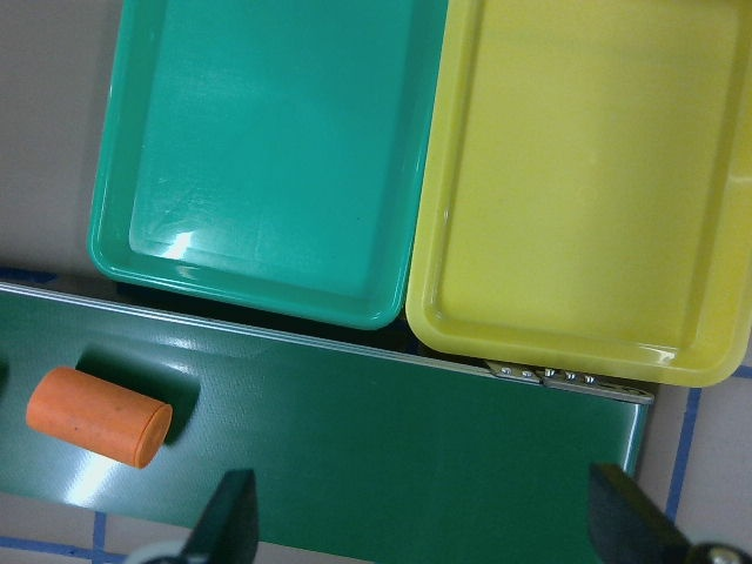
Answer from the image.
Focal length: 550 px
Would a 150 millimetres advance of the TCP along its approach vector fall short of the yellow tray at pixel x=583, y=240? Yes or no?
Yes.
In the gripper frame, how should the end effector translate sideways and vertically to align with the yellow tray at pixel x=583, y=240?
Right by 151 millimetres, up by 60 millimetres.
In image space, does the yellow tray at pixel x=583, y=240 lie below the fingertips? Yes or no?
No.
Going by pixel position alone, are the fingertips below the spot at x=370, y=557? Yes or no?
No.
